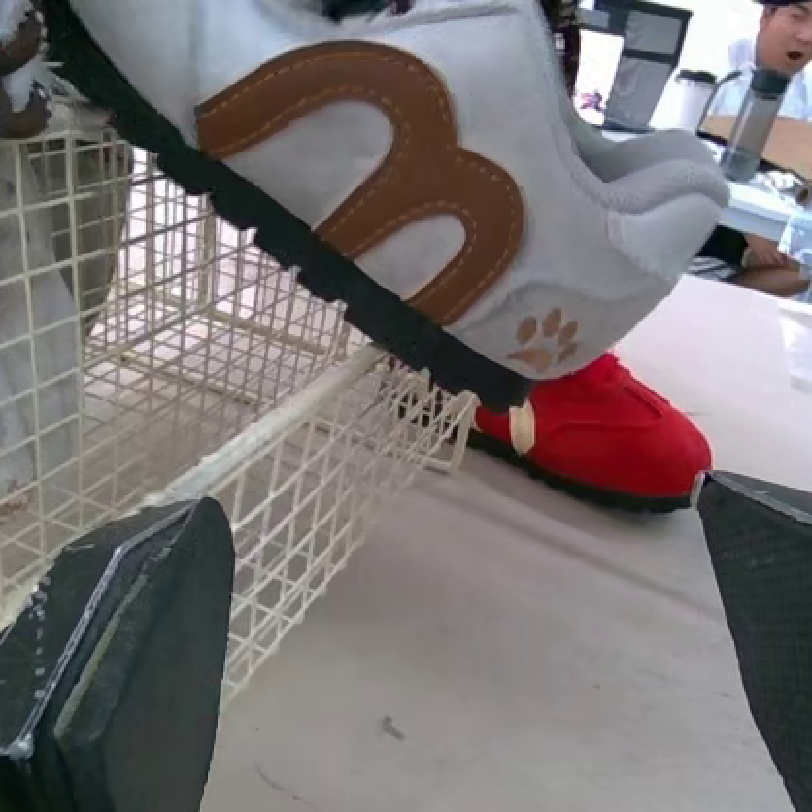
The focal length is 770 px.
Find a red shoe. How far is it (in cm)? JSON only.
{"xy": [599, 436], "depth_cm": 32.9}
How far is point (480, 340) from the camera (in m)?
0.172
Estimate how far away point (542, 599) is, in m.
0.275
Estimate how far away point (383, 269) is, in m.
0.163
